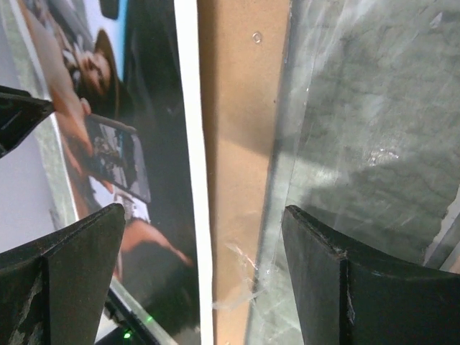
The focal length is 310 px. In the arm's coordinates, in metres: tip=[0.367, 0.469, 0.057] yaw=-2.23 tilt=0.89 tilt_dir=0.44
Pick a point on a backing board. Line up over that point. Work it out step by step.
Backing board: at (238, 108)
Spot straight below the gripper: (254, 183)
Offset right in the picture ≈ -0.013 m
Offset up in the picture ≈ 0.039 m
Picture right, in the arm's axes = (cos(yaw), sin(yaw)) = (cos(-2.23), sin(-2.23)) = (-0.612, -0.790)
Picture up, in the arm's axes = (-sin(yaw), cos(yaw)) = (0.790, -0.612)
Move = offset right × picture right + offset up × picture up = -0.013 × (-0.612, -0.790) + 0.039 × (0.790, -0.612) = (0.039, -0.014) m
Target = tip + move = (0.367, 0.469) + (0.039, -0.014) = (0.406, 0.455) m
Distance to move = √(0.039² + (-0.014)²) = 0.041 m
Lined up already (within 0.02 m)? 0.041 ≥ 0.02, so no
